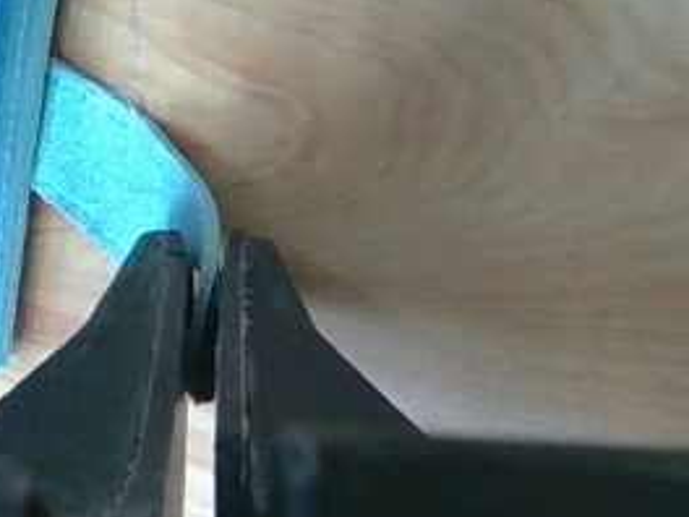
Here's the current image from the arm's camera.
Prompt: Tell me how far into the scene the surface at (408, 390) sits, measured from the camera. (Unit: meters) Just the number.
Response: 0.14

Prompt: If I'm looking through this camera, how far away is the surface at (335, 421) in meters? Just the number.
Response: 0.09

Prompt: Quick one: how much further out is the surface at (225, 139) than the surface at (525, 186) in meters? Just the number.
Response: 0.02

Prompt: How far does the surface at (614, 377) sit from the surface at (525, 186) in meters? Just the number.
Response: 0.02

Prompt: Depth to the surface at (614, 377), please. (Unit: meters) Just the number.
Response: 0.13

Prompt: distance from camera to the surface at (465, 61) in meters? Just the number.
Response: 0.12

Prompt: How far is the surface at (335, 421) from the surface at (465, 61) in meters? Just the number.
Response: 0.05

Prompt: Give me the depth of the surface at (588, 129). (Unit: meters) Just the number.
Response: 0.12

